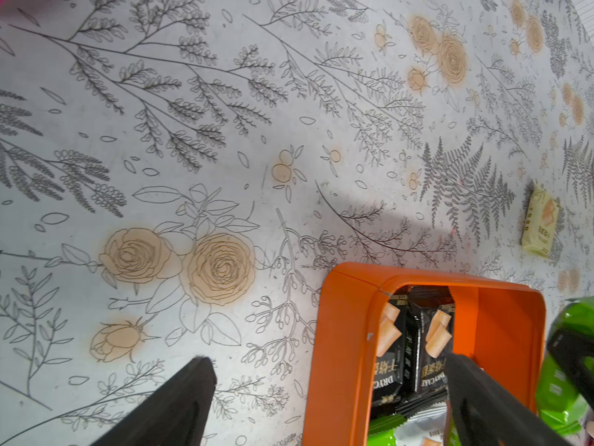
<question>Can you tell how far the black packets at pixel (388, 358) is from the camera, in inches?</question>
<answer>It's roughly 6.2 inches from the lens.</answer>
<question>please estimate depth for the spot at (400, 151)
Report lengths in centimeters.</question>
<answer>About 20.0 centimeters from the camera.</answer>
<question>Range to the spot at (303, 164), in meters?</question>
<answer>The camera is 0.168 meters from the spot at (303, 164).</answer>
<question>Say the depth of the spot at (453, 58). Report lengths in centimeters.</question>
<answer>Approximately 22.3 centimeters.</answer>
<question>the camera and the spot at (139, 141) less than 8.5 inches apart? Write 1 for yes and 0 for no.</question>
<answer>1</answer>
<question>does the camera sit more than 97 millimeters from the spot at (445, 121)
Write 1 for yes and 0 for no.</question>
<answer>1</answer>
